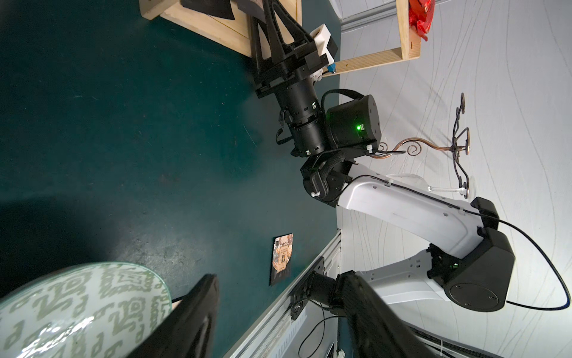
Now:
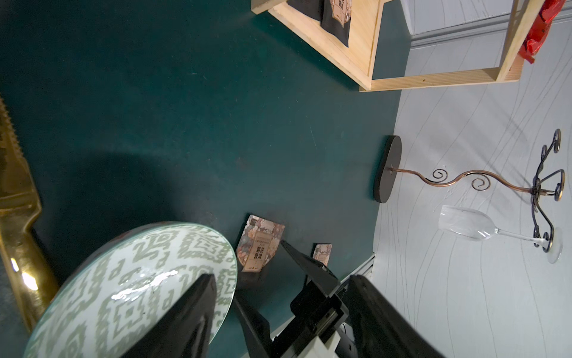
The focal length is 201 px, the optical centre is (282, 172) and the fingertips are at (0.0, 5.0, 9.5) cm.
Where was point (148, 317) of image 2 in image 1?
out of view
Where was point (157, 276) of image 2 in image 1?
[77, 324]
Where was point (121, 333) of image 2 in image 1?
out of view
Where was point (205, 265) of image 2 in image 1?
[136, 296]
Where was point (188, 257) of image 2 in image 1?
[113, 294]
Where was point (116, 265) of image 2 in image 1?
[13, 331]
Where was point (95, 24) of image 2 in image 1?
out of view
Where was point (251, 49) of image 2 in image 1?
[152, 58]
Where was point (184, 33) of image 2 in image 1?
[53, 52]
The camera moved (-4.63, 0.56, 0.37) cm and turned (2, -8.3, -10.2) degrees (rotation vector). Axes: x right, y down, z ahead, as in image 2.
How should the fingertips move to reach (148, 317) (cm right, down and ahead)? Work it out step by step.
Match in image 1: out of view, so can't triangulate
Depth by eye ≈ 16.6 cm
Right of the camera ≈ -11.2 cm
Down from the camera ≈ 11.3 cm
From the fingertips = (right, down, depth) − fingertips = (-11.2, 11.3, 16.6) − (0.0, 5.0, 9.5) = (-11.2, 6.3, 7.1) cm
If I closed now, would that point be between the fingertips? no
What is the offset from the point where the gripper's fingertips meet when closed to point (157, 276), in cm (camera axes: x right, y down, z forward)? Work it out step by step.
Match in image 1: (77, 324)
Lens distortion: small
Without the rotation = (77, 324) rotated by (-2, 8.3, 10.2) degrees = (105, 282)
Shift in x = 105 − 157 = -52 px
Pixels from centre = 105 − 282 = -177 px
Depth = (focal length × move right − pixels from centre × move ahead) ÷ shift = (201 × (-4.63) − (-177) × 0.37) ÷ (-52) = (-930.63 − (-65.49)) ÷ (-52) = -865.14 ÷ (-52) = 16.6 cm
Right of the camera ≈ -10.3 cm
Down from the camera ≈ 8.1 cm
From the fingertips = (right, down, depth) − fingertips = (-10.3, 8.1, 16.6) − (0.0, 5.0, 9.5) = (-10.3, 3.1, 7.1) cm
If I closed now, would that point be between the fingertips? no
